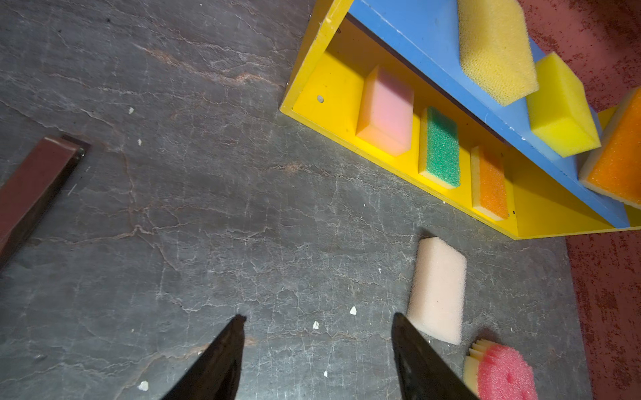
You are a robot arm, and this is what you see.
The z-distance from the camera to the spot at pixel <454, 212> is 385 millimetres.
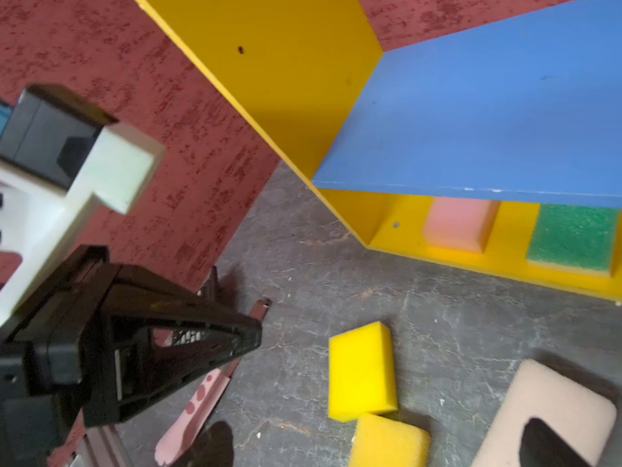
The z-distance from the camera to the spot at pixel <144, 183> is 160 millimetres.
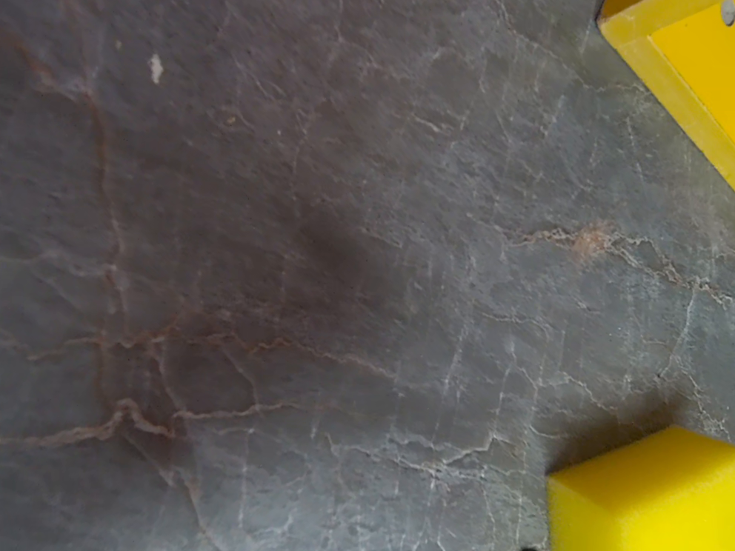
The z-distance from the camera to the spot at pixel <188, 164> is 118 millimetres.
